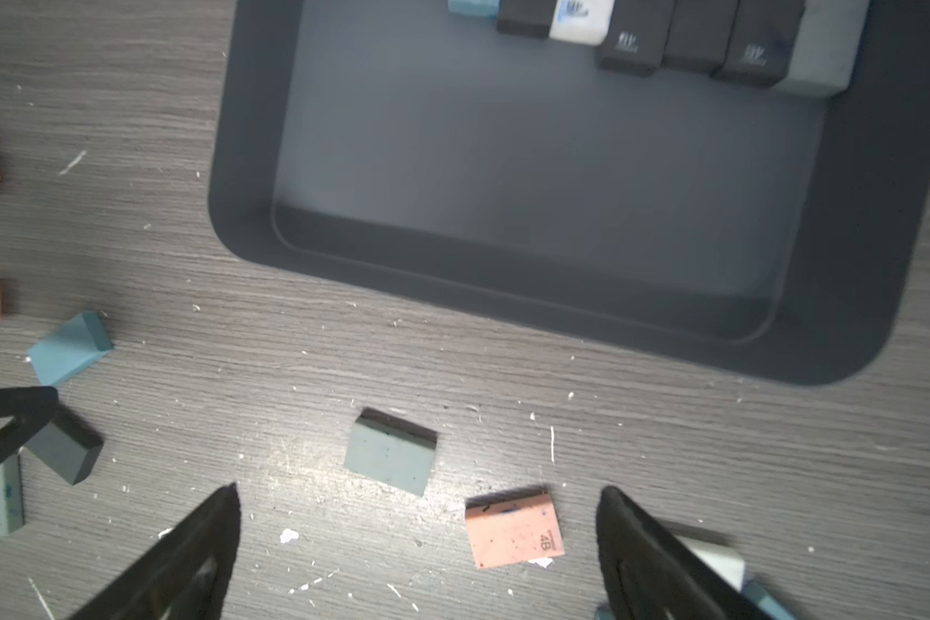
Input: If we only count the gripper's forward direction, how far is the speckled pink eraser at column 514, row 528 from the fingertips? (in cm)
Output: 5.2
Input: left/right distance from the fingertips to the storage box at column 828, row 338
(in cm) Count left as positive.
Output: -15.9
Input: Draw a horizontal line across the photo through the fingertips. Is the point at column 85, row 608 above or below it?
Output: below
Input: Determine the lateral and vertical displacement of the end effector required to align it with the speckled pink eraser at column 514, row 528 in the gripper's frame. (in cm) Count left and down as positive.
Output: (-4.3, 8.9)
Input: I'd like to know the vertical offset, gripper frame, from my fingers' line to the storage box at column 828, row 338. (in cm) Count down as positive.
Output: -0.8
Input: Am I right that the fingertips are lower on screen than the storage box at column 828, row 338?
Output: yes
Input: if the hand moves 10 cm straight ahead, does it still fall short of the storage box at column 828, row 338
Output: no
